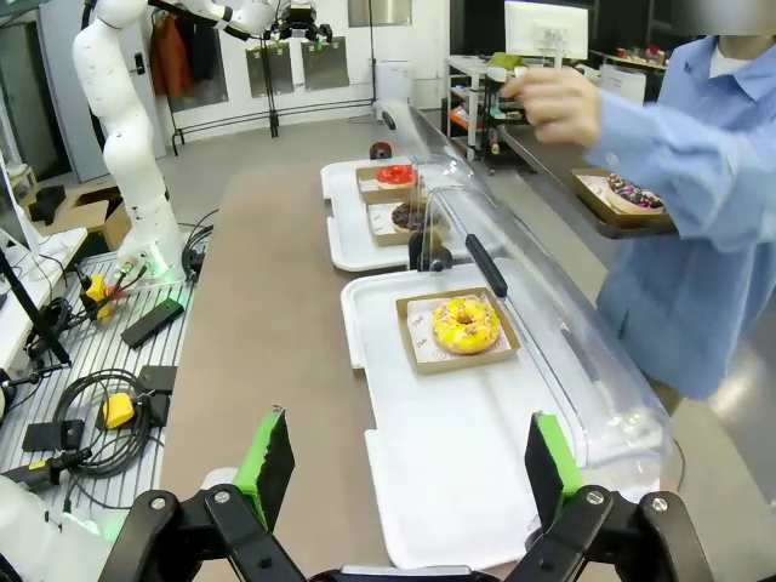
The Euclidean distance from the cardboard box at (x=489, y=357) to the yellow donut at (x=467, y=326) measures 50 mm.
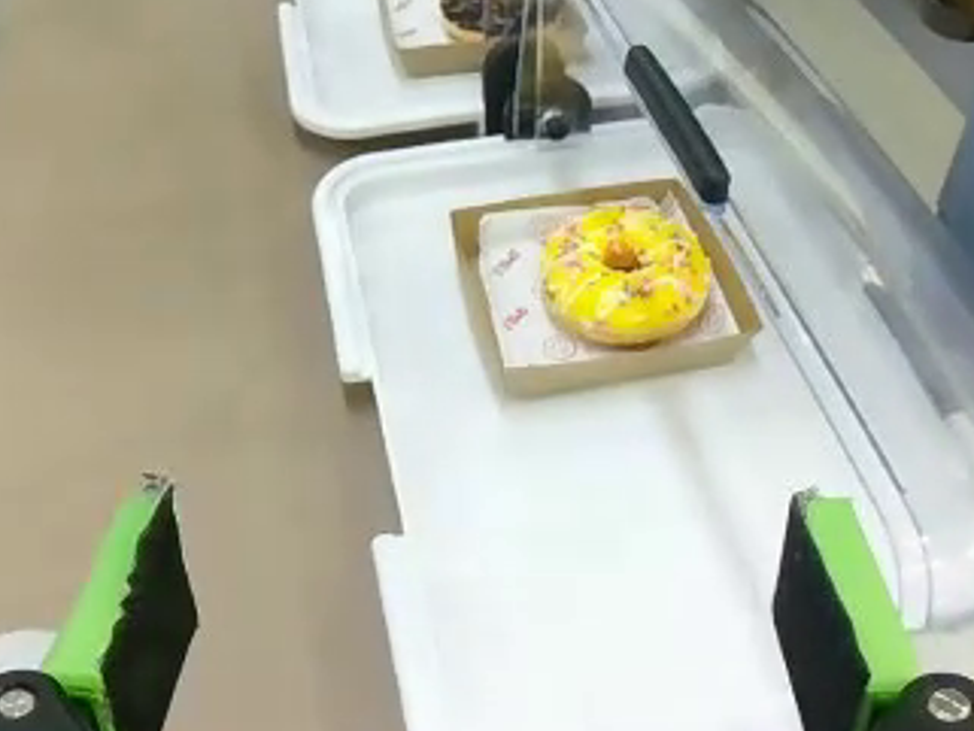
The Euclidean distance from the yellow donut at (x=629, y=271) to the cardboard box at (x=684, y=353) measures 60 mm.
